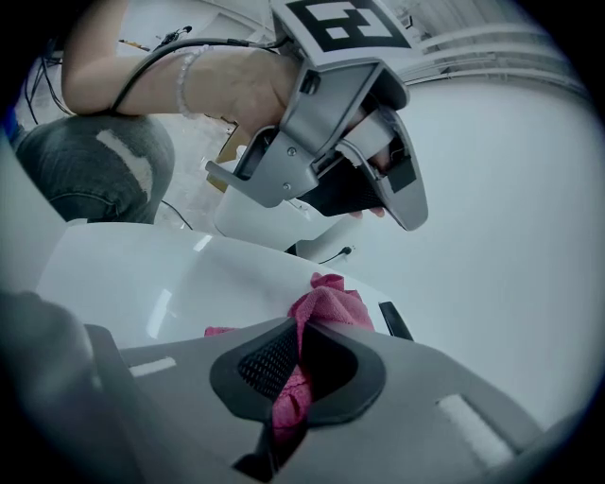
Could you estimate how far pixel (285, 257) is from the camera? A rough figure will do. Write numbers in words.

Seven inches

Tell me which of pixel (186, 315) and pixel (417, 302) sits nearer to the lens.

Pixel (186, 315)

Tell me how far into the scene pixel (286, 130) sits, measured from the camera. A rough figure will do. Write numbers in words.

Three inches

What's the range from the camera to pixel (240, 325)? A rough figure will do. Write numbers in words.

Four inches

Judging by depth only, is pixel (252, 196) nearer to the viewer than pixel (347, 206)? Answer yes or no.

Yes

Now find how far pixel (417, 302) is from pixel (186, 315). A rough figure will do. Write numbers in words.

Twenty-one inches

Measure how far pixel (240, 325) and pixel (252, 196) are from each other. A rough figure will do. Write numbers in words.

Four inches

